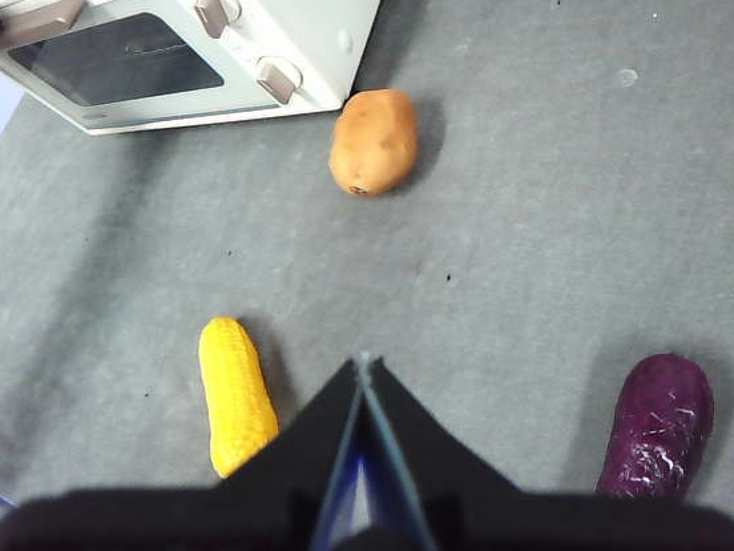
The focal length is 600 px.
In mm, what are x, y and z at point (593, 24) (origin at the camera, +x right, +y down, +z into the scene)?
(167, -185, 438)

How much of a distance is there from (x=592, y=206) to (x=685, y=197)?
0.171ft

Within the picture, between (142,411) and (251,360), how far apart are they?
0.426 ft

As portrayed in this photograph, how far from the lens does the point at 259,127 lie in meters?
0.58

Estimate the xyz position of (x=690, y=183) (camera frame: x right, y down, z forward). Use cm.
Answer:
(19.3, -5.5, 35.7)

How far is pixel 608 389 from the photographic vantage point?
0.34 metres

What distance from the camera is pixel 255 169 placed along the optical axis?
55.8 cm

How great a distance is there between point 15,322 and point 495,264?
1.732 ft

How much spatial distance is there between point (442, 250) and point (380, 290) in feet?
0.17

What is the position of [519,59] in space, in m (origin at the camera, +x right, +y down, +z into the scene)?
(0.117, -0.167, 0.458)

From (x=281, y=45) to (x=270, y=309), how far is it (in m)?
0.20

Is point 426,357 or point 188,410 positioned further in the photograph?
point 188,410

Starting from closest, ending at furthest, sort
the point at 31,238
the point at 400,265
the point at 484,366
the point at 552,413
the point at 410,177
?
the point at 552,413 → the point at 484,366 → the point at 400,265 → the point at 410,177 → the point at 31,238

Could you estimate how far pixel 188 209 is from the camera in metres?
0.58

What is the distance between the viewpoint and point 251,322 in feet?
1.59

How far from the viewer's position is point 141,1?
431 mm

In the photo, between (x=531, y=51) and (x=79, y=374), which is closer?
(x=531, y=51)

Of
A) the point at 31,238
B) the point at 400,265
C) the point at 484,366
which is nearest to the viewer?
the point at 484,366

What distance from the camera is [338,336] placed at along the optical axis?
43.7 cm

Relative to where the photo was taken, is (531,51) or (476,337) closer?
(476,337)

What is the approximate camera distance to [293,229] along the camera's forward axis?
0.50 meters

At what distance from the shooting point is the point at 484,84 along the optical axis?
1.529 ft

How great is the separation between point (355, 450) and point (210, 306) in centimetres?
42.1
